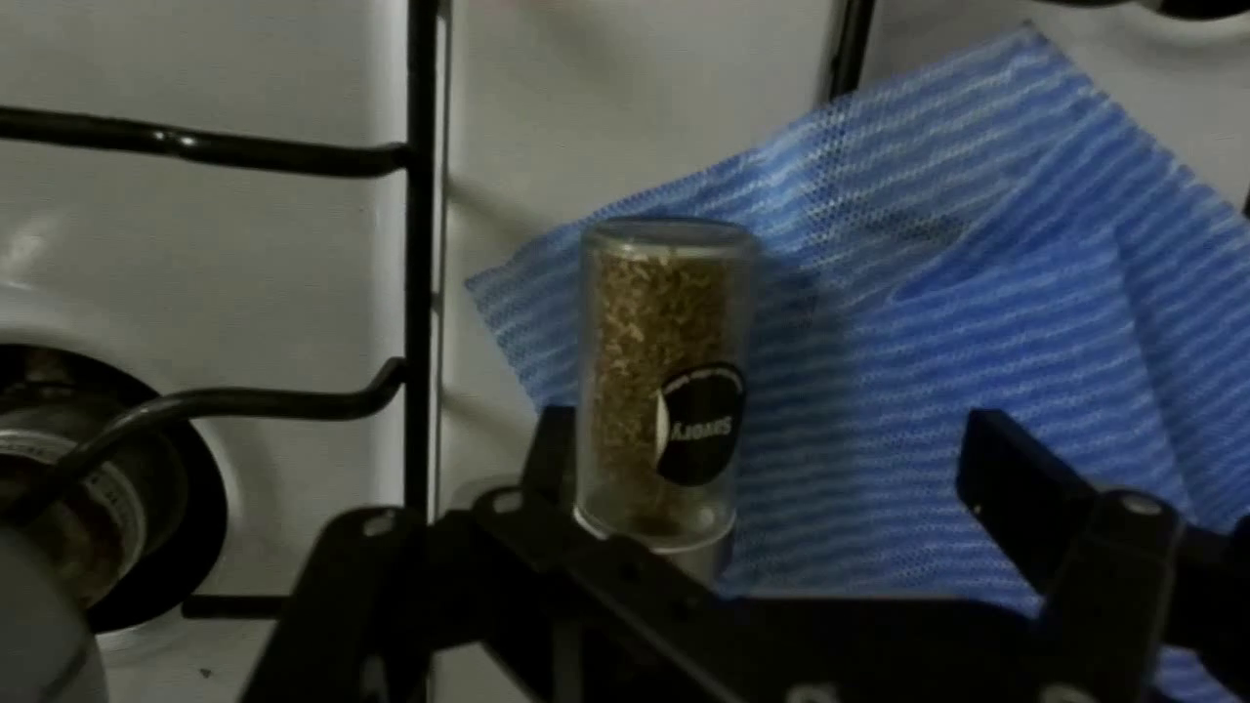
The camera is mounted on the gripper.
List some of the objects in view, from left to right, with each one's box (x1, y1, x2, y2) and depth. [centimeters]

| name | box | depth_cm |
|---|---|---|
| black metal stove grate | [0, 0, 439, 518] | 18.3 |
| blue striped cloth | [468, 28, 1250, 610] | 17.8 |
| glass spice jar | [575, 219, 757, 553] | 16.3 |

